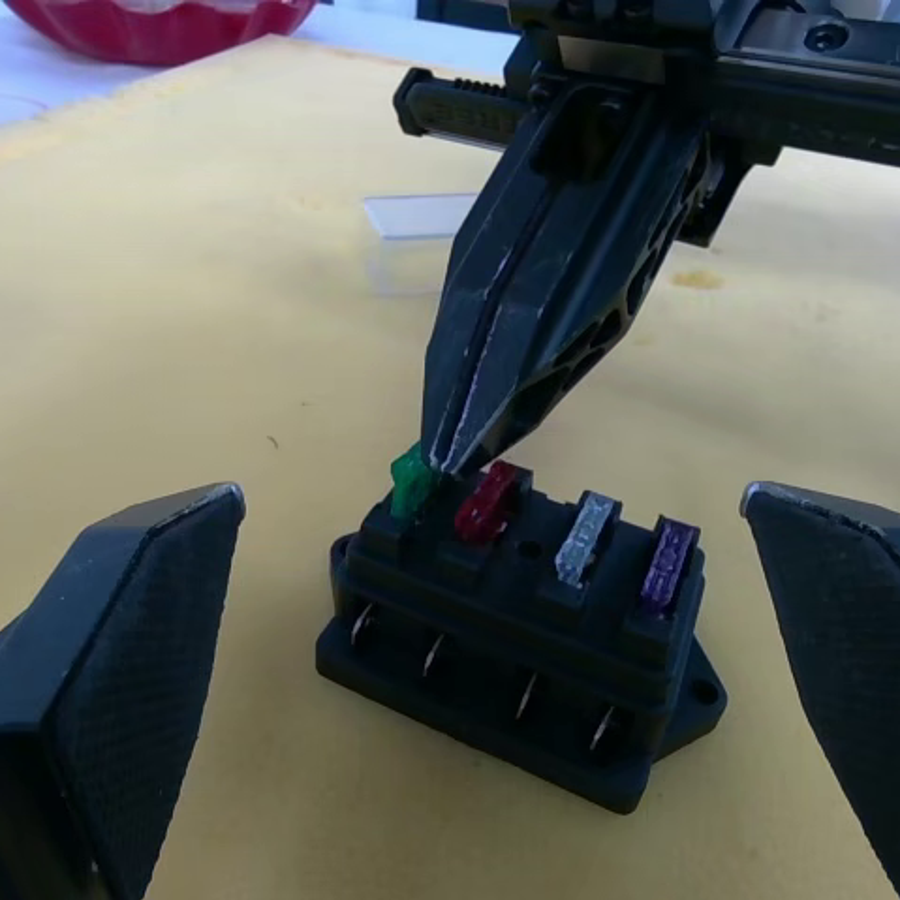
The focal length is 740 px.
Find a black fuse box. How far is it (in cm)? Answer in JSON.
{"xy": [557, 677], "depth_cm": 12.6}
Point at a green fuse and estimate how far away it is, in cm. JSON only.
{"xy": [414, 480], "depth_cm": 13.7}
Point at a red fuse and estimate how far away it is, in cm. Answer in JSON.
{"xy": [481, 521], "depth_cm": 13.1}
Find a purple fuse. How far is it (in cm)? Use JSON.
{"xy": [677, 536], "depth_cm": 12.9}
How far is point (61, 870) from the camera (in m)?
0.061
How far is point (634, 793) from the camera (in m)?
0.127
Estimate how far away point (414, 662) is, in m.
0.141
